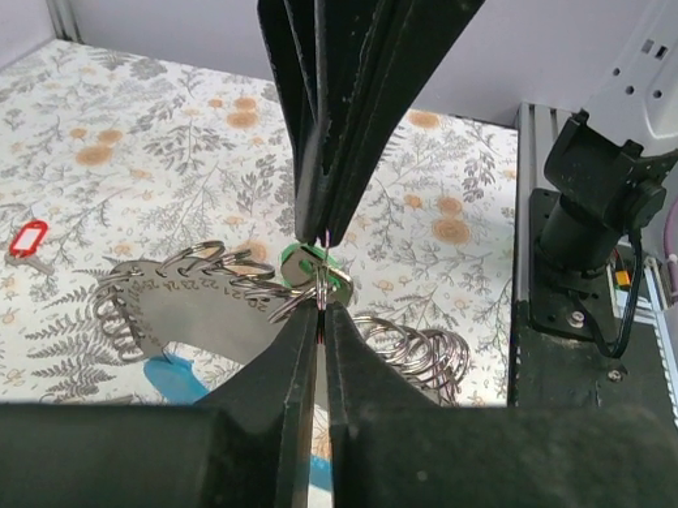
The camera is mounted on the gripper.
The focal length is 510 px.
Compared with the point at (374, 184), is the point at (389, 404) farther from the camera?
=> No.
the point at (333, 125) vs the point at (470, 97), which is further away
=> It would be the point at (470, 97).
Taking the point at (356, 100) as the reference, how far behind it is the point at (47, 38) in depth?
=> Estimated 67.8 centimeters.
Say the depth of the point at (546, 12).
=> Estimated at 64.1 centimeters.
